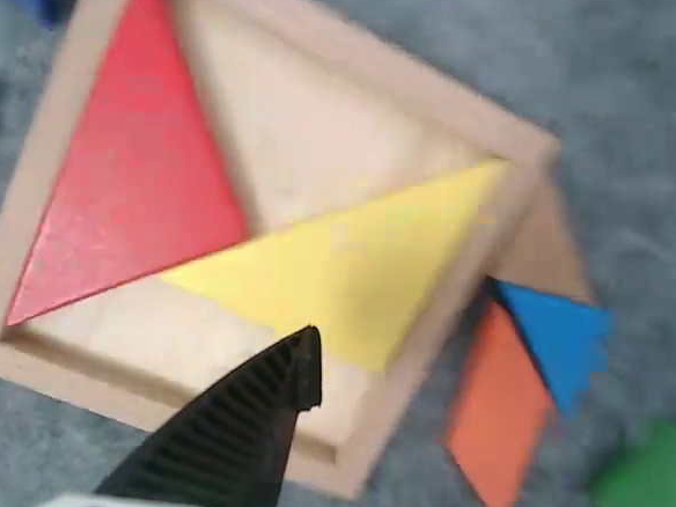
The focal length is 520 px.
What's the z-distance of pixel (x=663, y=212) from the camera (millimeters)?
Approx. 154 mm.
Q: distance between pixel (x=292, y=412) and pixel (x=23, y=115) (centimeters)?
Approx. 10.5 cm.
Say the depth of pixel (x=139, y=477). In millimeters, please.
Approx. 81 mm.
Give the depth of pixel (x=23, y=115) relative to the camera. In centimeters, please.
Approx. 14.1 cm.
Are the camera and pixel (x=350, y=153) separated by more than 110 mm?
Yes.
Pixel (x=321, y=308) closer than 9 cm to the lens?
No.
